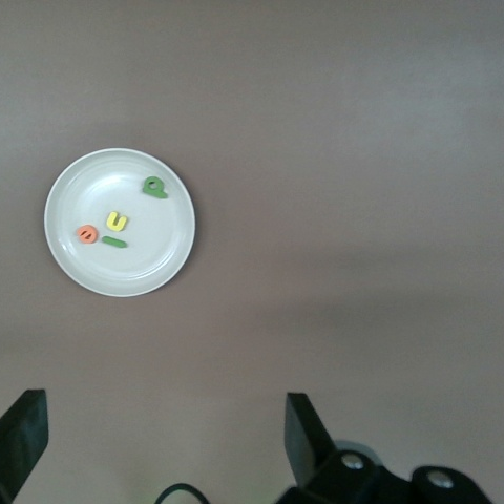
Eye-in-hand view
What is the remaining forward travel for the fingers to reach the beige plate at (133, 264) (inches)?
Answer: 16.2 in
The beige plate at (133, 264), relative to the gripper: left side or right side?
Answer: left
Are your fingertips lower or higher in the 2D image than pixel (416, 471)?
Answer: higher
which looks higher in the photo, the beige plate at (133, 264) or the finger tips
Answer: the beige plate at (133, 264)
